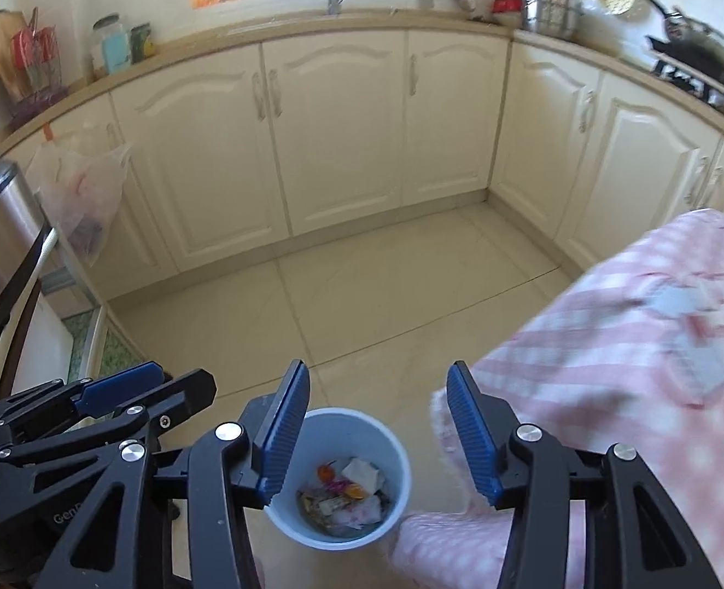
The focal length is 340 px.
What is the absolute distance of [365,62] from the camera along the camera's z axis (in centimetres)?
80.7

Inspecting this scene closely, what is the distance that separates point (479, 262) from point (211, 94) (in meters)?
1.024

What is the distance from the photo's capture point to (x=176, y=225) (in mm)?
950

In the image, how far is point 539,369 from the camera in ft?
0.678

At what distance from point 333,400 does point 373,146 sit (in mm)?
782

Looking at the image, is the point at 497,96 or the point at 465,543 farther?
the point at 497,96

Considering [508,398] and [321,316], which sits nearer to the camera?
[508,398]

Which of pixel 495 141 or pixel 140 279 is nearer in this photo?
pixel 140 279

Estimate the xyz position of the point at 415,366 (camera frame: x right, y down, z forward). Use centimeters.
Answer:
(14.4, 19.6, 90.0)

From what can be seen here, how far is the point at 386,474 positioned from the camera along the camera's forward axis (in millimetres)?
633

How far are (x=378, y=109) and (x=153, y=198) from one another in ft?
2.438

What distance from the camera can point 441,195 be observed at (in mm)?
1290

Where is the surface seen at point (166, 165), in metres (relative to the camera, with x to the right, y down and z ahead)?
(-0.564, -0.361, 0.800)

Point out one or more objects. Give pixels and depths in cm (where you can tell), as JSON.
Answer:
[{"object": "cream cabinets", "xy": [334, 130], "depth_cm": 93.8}, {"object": "bin", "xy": [342, 478], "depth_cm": 66.2}, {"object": "tiled floor", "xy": [378, 300], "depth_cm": 106.3}, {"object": "pink checked cloth", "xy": [651, 365], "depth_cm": 9.9}, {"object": "plastic bag", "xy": [83, 189]}]

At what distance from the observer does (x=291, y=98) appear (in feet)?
2.678

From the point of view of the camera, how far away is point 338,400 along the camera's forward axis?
2.761 ft

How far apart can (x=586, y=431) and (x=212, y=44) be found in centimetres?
98.0

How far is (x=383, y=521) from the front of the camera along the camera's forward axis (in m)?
0.570
